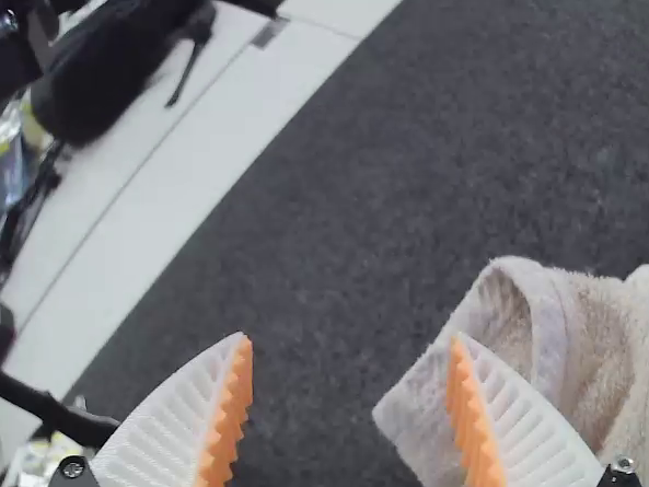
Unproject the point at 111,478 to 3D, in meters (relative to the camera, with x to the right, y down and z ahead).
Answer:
(-0.041, 0.045, 0.100)

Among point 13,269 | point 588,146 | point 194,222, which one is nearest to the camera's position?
point 588,146

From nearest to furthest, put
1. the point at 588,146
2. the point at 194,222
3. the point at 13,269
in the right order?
the point at 588,146 → the point at 194,222 → the point at 13,269

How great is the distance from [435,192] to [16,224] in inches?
32.16

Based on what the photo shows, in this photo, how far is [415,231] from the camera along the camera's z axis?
31.2 centimetres

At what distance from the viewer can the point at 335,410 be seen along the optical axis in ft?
0.939

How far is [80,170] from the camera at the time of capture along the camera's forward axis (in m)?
0.856

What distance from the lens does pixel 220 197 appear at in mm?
481

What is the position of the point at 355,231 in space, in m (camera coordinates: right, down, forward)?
(0.017, -0.007, 0.343)

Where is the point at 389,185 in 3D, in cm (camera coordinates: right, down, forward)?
(3.7, -3.3, 34.4)

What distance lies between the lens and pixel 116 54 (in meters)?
0.825

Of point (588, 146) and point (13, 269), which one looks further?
point (13, 269)

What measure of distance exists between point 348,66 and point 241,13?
366 millimetres

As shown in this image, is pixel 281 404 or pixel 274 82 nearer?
pixel 281 404

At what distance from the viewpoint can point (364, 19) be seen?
503mm

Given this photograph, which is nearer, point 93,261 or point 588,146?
point 588,146

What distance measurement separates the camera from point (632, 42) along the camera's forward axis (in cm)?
27.2

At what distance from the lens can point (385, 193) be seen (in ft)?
1.123

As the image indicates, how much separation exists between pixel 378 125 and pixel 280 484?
22.8 centimetres

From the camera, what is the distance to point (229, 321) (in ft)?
1.238

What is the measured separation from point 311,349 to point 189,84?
0.501 meters

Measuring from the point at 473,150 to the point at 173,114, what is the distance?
0.473 metres

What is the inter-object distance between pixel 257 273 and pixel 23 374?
0.379 m
